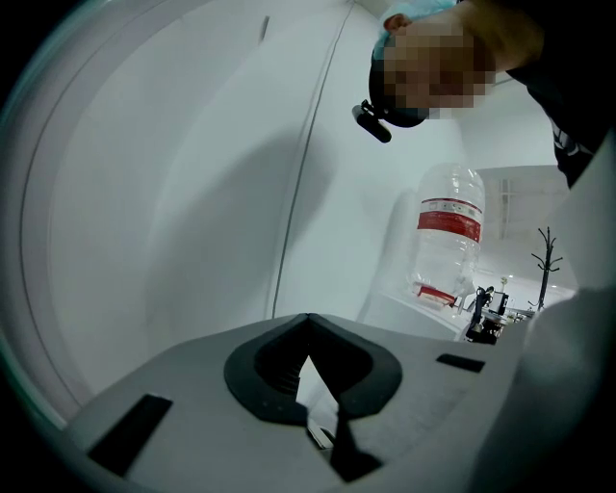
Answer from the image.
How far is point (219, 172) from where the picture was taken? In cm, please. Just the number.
23.5
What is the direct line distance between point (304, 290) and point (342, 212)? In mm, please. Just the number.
215
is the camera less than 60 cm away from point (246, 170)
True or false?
True.
